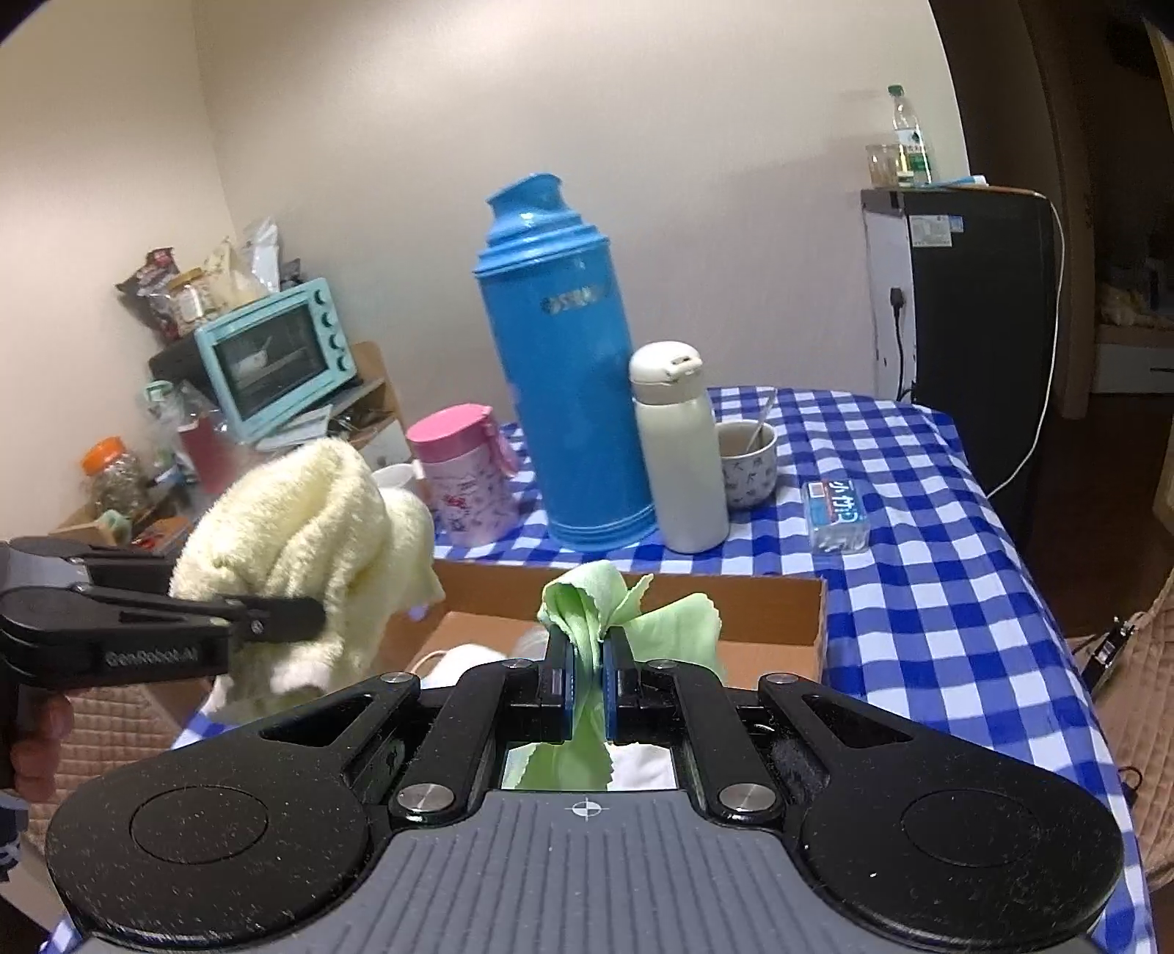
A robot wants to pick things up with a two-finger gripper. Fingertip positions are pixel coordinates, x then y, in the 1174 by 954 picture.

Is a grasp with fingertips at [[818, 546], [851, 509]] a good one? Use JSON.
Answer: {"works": false, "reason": "finger_hits_object"}

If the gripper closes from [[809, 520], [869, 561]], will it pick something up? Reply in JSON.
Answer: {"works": false, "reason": "finger_hits_object"}

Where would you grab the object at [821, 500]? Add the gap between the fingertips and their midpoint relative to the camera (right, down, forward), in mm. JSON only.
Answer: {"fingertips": [[791, 539], [875, 518]], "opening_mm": 87, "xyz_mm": [226, 19, 463]}

